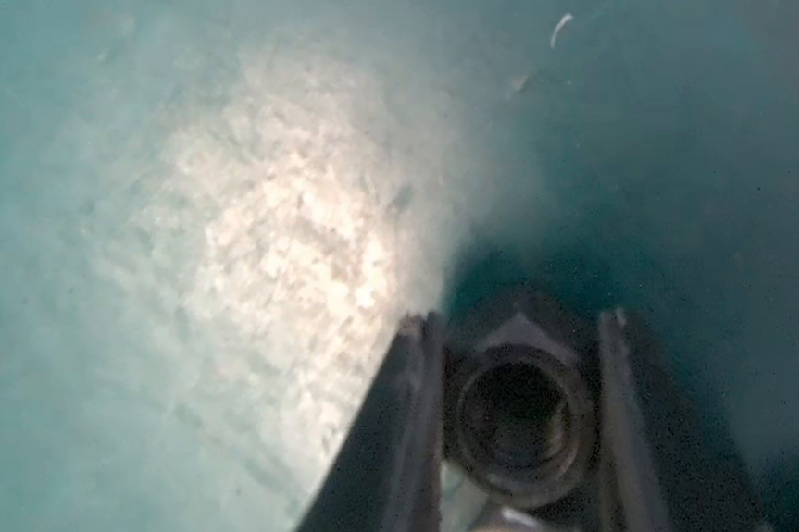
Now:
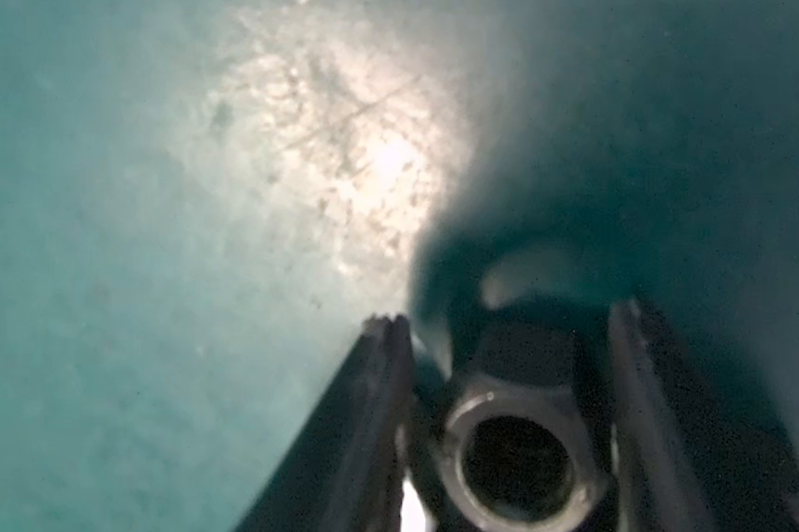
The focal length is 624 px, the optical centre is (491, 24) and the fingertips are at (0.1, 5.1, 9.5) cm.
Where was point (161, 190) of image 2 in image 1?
[318, 266]
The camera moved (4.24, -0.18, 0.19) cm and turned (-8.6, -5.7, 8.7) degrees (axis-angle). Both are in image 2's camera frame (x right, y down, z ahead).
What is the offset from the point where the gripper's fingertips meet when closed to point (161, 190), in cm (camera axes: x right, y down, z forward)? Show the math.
Match in image 1: (318, 266)
Lens distortion: small
Without the rotation = (318, 266) rotated by (8.6, 5.7, -8.7) degrees = (418, 177)
Shift in x = 418 - 161 = 257 px
Pixels from centre = 418 - 491 = -73 px
Depth = (focal length * move right - pixels from centre * move ahead) / shift = (624 * 4.24 - (-73) * 0.19) / 257 = (2645.76 - (-13.87)) / 257 = 2659.63 / 257 = 10.3 cm
Right of the camera ~ -5.4 cm
Down from the camera ~ 2.6 cm
Offset = (right, down, depth) - fingertips = (-5.4, 2.6, 10.3) - (0.1, 5.1, 9.5) = (-5.5, -2.5, 0.8) cm
Would closing now pinch that exact spot? no
